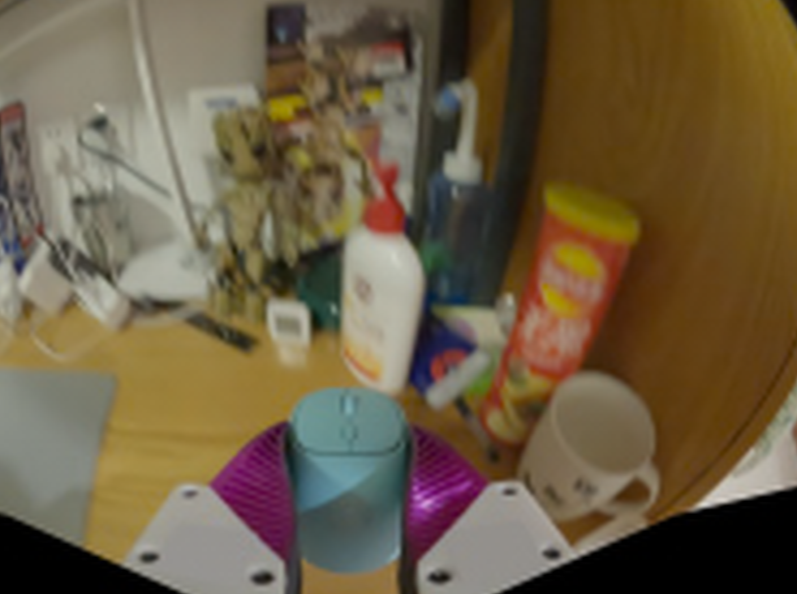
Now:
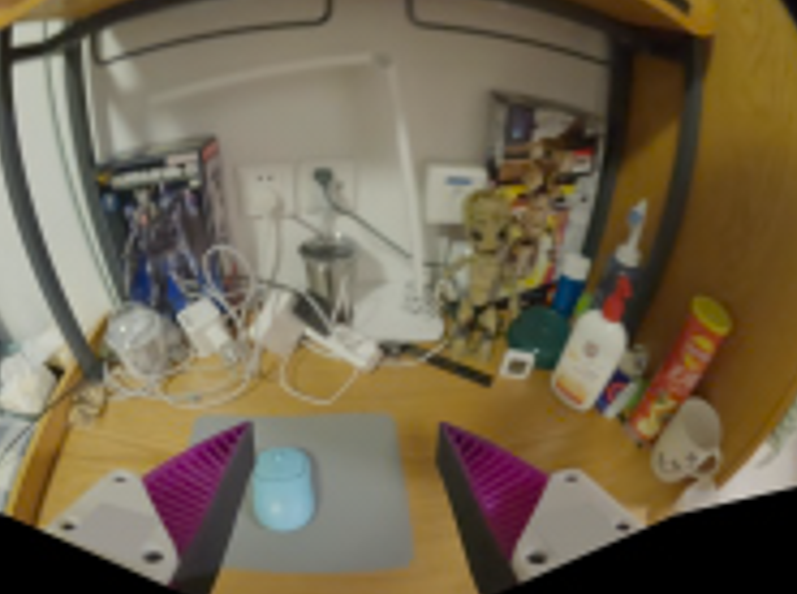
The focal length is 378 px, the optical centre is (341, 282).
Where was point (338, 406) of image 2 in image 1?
[74, 363]
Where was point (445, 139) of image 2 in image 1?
[220, 65]
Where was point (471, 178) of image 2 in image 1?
[236, 98]
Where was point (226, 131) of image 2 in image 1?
[30, 94]
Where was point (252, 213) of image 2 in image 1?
[46, 170]
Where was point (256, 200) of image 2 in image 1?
[46, 156]
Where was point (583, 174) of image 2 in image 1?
[394, 76]
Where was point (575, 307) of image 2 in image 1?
hidden
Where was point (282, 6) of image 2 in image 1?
out of view
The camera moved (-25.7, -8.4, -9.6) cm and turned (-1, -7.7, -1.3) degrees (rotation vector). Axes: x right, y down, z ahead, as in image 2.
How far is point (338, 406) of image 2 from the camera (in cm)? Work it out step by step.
Same point in image 1: (74, 363)
Lens distortion: too large to triangulate
Depth by eye ≈ 48.2 cm
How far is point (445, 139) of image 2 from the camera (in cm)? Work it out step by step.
Same point in image 1: (220, 65)
Lens distortion: too large to triangulate
Depth by eye ≈ 53.5 cm
